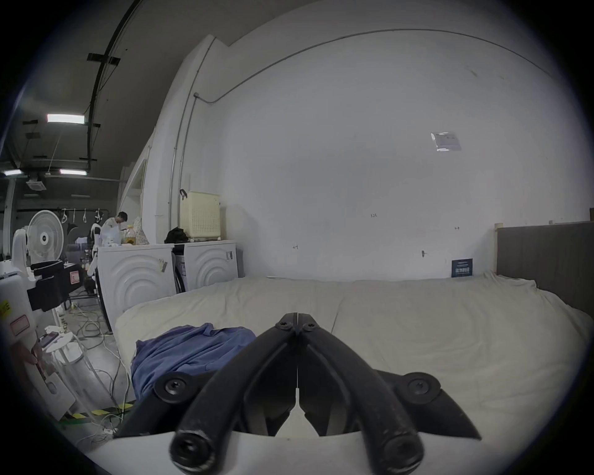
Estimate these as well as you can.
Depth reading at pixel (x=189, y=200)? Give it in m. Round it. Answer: 1.4 meters
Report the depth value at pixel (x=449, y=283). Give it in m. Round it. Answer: 0.8 meters
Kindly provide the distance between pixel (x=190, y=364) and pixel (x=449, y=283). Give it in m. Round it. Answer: 1.2 meters
